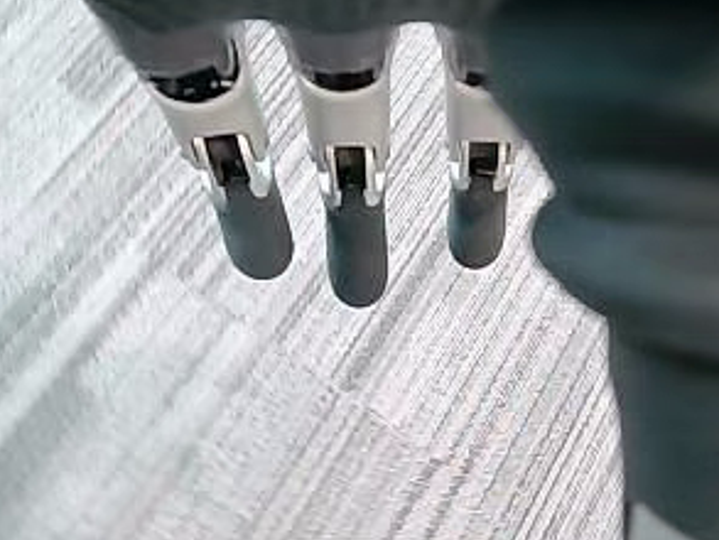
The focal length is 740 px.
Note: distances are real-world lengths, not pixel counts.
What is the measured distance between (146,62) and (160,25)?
25 millimetres

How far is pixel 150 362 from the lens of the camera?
0.532 meters

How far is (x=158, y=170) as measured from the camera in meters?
0.570

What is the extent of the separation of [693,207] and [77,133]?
55.7cm

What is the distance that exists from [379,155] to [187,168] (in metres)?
0.432

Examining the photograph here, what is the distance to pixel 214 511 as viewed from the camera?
0.521 m

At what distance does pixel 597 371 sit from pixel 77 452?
456 millimetres

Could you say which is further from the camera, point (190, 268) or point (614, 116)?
point (190, 268)

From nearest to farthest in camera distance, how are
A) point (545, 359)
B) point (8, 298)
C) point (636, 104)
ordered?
point (636, 104), point (8, 298), point (545, 359)

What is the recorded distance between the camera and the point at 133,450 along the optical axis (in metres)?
0.513

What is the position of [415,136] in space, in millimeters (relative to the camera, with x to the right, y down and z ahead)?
(50, -112, 661)

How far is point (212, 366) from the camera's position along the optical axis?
54.8 centimetres

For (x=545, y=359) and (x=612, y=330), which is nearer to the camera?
(x=612, y=330)

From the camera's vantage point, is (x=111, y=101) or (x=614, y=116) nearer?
(x=614, y=116)

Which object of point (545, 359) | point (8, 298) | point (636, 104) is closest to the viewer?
point (636, 104)

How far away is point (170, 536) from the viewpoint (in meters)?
0.505

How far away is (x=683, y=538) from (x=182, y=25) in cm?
6.7

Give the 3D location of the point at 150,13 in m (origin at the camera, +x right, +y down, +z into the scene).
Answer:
(-0.019, -0.024, 0.076)

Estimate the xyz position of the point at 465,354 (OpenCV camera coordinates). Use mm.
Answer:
(92, 72, 632)

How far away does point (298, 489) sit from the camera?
0.548 m

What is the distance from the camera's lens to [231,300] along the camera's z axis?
56.5 cm

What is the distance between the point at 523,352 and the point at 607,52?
628mm

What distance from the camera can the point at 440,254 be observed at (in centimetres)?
64.4
